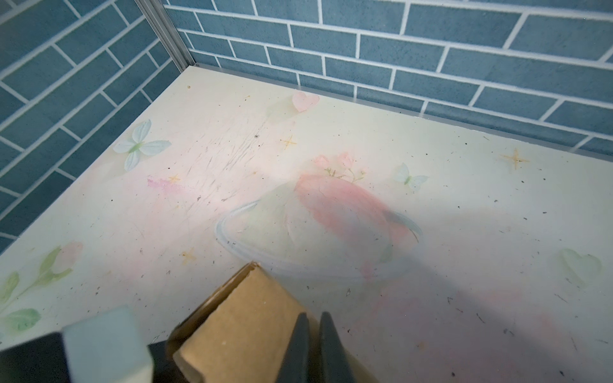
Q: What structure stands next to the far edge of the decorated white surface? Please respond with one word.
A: Wall
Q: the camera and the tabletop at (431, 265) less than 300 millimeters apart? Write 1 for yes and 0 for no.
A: 1
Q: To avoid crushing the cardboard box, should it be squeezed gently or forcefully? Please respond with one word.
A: Gently
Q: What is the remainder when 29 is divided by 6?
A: The remainder is 5.
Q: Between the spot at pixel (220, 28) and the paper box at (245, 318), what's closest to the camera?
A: the paper box at (245, 318)
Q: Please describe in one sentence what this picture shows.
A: A brown cardboard box is seen near dark gripper fingers above a white surface printed with pastel flowers and butterflies, with blue brick-patterned walls behind it.
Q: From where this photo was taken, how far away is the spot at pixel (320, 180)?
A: about 325 millimeters
